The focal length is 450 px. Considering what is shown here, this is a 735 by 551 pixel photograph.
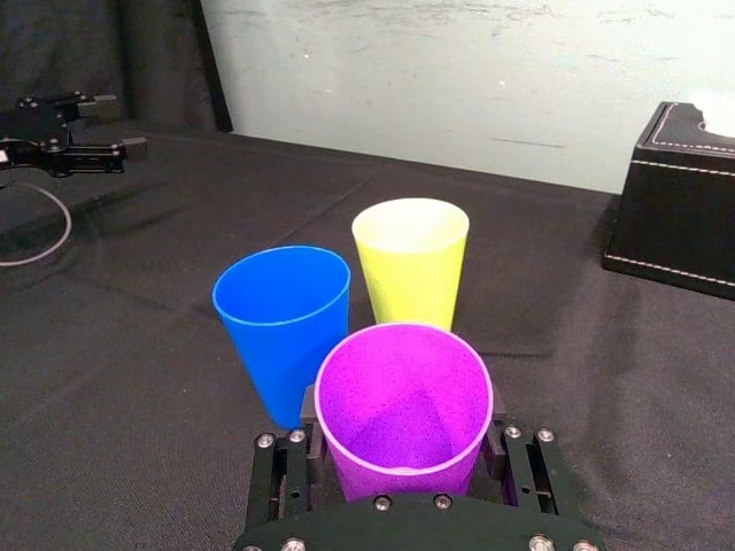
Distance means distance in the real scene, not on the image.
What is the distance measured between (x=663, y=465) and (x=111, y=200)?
0.560m

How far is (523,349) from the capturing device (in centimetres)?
27.7

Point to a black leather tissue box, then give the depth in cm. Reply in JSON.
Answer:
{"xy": [678, 201], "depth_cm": 29.0}

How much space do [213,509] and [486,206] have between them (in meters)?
0.350

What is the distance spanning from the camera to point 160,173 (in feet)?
1.887

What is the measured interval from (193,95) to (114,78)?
0.144 m

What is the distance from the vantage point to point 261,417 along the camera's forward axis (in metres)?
0.247

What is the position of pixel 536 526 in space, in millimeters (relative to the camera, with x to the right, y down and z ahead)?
(42, 62, 114)

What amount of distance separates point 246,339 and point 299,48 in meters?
0.847

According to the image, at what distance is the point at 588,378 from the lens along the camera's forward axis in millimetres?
256

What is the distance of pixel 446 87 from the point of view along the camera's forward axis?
0.756 m

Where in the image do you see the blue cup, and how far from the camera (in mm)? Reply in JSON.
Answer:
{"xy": [284, 323], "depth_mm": 183}

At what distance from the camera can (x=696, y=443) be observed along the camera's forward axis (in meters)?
0.217

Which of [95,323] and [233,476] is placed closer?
[233,476]

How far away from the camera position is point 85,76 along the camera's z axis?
755mm

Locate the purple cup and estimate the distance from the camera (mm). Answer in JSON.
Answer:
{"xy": [402, 402], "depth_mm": 192}

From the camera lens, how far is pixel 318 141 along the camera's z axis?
0.973 metres

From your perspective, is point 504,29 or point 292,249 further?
point 504,29

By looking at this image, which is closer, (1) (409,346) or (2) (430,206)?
(1) (409,346)

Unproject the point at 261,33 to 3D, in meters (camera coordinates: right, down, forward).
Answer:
(-0.226, -0.509, 0.917)

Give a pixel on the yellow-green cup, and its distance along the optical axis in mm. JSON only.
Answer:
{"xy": [409, 262], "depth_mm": 224}
